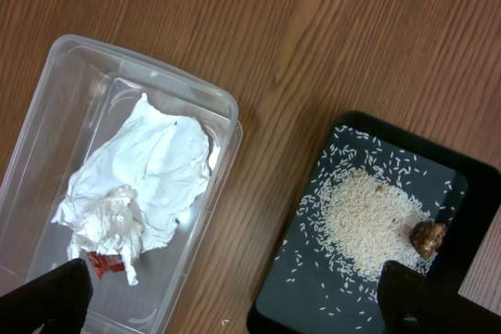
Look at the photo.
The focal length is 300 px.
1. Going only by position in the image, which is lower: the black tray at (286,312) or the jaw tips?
The black tray at (286,312) is lower in the image.
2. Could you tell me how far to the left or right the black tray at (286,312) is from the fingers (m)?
Just about 0.063 m right.
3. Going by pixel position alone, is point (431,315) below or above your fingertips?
In the photo, point (431,315) is below the fingertips.
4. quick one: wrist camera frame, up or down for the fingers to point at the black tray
Down, in its own frame.
